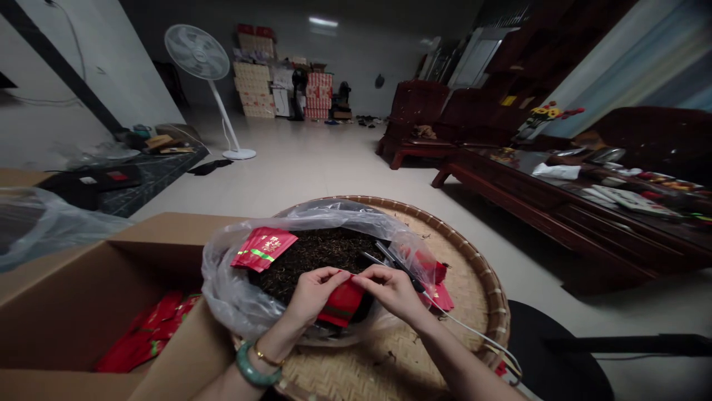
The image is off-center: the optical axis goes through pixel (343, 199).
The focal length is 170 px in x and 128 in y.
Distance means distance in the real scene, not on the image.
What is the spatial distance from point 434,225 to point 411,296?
1.523 ft

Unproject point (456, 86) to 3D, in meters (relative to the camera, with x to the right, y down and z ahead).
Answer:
(2.086, -2.786, 3.210)

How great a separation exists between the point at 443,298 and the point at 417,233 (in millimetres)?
281

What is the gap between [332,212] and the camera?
0.437 metres

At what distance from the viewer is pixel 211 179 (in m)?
1.570

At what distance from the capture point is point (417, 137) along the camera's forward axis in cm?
206.3

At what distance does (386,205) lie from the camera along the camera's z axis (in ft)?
2.403

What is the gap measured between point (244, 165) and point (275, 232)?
1861 millimetres

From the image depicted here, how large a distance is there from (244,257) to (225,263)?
1.51 inches

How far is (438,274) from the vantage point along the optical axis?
0.439 m

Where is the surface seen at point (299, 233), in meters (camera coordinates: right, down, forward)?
(-0.113, 0.112, 0.448)

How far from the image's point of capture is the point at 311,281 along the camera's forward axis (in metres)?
0.280

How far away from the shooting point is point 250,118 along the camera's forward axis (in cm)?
358.7

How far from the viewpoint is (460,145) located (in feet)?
6.952

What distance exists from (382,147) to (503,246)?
6.006 feet

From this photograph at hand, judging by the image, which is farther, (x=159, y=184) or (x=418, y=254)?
(x=159, y=184)

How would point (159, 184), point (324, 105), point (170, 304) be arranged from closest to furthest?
point (170, 304)
point (159, 184)
point (324, 105)

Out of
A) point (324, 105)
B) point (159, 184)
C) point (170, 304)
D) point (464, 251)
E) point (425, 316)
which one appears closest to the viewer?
point (425, 316)

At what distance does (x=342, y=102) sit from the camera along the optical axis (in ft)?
15.028

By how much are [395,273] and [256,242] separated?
307 millimetres

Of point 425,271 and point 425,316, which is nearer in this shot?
point 425,316

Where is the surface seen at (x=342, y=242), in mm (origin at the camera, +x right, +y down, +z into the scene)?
(-3, 146, 454)

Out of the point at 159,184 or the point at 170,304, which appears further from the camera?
the point at 159,184
